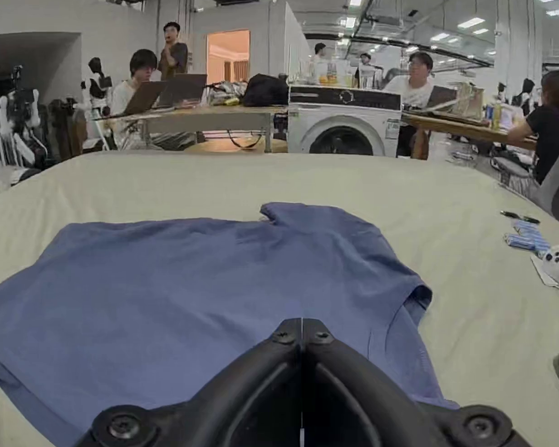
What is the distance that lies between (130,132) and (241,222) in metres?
1.826

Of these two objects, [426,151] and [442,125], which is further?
[426,151]

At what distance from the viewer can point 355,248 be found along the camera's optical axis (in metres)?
0.354

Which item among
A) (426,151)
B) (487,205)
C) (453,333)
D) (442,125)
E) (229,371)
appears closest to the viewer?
(229,371)

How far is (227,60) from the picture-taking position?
5.551 metres

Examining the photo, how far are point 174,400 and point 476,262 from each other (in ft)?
1.503

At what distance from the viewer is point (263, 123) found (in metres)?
1.275

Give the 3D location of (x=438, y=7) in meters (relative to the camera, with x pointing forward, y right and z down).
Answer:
(4.927, 4.720, -6.580)

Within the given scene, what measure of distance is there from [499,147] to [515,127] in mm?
3077

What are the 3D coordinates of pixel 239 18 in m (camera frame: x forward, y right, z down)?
(4.758, -1.054, -4.780)

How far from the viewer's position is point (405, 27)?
5.718 meters

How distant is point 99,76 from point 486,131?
169.71 inches

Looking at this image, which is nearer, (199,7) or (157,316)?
(157,316)

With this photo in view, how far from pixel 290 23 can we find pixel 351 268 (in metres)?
7.006

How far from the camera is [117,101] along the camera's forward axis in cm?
156.4

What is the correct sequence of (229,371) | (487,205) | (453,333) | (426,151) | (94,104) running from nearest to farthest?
(229,371) → (453,333) → (487,205) → (426,151) → (94,104)

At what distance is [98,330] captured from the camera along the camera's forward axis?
0.242 meters

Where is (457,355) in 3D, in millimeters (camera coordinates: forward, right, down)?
(213, 189, 148)

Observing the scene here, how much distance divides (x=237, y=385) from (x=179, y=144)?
208.8cm

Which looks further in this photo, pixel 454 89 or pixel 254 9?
pixel 254 9

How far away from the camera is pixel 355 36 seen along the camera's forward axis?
19.984 ft

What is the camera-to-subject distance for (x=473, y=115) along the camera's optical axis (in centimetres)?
104.6

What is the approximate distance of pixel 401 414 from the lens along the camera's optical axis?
2.16 inches
